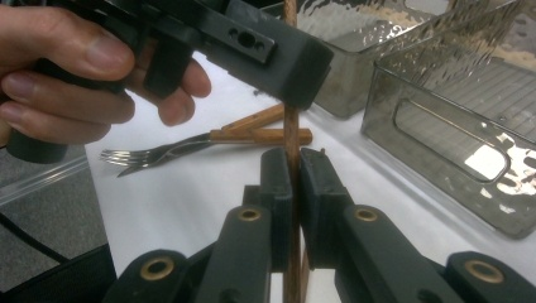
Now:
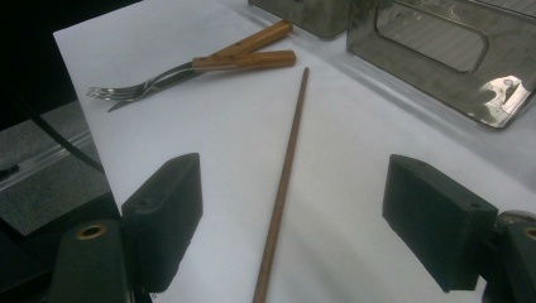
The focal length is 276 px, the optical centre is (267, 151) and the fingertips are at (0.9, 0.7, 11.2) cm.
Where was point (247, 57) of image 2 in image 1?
[265, 133]
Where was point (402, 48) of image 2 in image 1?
[419, 144]
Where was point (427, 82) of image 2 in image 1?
[442, 178]
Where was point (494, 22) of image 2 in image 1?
[517, 146]
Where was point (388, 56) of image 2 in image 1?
[402, 143]
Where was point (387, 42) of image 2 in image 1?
[405, 136]
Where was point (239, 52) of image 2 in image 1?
[255, 124]
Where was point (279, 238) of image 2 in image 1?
out of view
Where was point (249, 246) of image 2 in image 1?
out of view
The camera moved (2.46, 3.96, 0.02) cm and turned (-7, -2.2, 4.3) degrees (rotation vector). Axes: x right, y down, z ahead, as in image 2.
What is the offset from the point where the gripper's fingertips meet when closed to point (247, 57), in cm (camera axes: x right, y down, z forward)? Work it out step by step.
In image 1: (265, 133)
Lens distortion: small
Corrected for the turn = (265, 133) rotated by (7, 2.2, -4.3) degrees = (273, 99)
Parallax in y = 99 - 57 = 42 px
Pixels from centre = 99 - 151 = -52 px
Depth = (focal length * move down - pixels from centre * move ahead) / parallax = (276 * 3.96 - (-52) * 0.02) / 42 = (1092.96 - (-1.04)) / 42 = 1094 / 42 = 26.0 cm
Right of the camera = (x - centre x) * depth / focal length = (247 - 267) * 26.0 / 276 = -1.9 cm
Down from the camera = (y - centre y) * depth / focal length = (57 - 151) * 26.0 / 276 = -8.9 cm
Offset = (right, down, depth) - fingertips = (-1.9, -8.9, 26.0) - (0.9, 0.7, 11.2) = (-2.8, -9.6, 14.8) cm
If I closed now, would that point be between the fingertips? no
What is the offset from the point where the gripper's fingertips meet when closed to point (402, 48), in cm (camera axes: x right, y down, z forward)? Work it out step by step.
In image 1: (419, 144)
Lens distortion: small
Corrected for the turn = (419, 144) rotated by (7, 2.2, -4.3) degrees = (433, 97)
Parallax in y = 97 - 48 = 49 px
Pixels from centre = 97 - 151 = -54 px
Depth = (focal length * move down - pixels from centre * move ahead) / parallax = (276 * 3.96 - (-54) * 0.02) / 49 = (1092.96 - (-1.08)) / 49 = 1094.04 / 49 = 22.3 cm
Right of the camera ≈ 11.0 cm
Down from the camera ≈ -8.4 cm
Offset = (right, down, depth) - fingertips = (11.0, -8.4, 22.3) - (0.9, 0.7, 11.2) = (10.1, -9.1, 11.1) cm
If I closed now, would that point be between the fingertips? no
